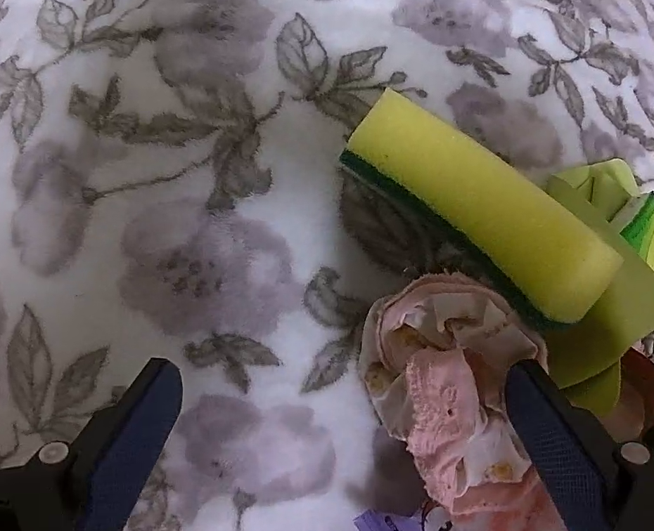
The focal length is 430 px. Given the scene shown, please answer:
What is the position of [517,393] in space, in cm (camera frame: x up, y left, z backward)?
(-3.4, -5.0, -10.3)

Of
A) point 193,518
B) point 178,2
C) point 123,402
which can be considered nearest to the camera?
point 123,402

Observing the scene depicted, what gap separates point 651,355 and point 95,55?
305 millimetres

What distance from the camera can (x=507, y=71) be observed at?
0.212m

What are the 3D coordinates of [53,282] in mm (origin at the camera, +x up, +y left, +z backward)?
(-8, 119, -162)

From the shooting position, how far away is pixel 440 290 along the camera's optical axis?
0.396ft

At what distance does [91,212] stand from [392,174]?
130 mm

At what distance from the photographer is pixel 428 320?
0.124m

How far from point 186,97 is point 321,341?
12.6 centimetres

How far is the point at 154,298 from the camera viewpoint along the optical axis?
0.167 meters

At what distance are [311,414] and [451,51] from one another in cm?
19.6

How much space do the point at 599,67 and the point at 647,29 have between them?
0.111 m

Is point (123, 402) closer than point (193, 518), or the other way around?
point (123, 402)

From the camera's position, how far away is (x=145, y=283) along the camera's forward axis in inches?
6.61

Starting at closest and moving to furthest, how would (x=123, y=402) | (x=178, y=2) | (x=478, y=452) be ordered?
1. (x=123, y=402)
2. (x=478, y=452)
3. (x=178, y=2)

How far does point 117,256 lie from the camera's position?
6.61 inches

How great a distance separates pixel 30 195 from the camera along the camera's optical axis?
0.165 meters

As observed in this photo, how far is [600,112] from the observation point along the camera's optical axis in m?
0.218

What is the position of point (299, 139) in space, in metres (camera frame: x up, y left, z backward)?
(0.056, 0.012, -0.187)

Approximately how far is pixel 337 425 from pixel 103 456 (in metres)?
0.113

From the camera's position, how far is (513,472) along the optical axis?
12.0cm

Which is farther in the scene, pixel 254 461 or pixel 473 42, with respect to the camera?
pixel 473 42

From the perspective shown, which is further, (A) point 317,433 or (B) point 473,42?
(B) point 473,42
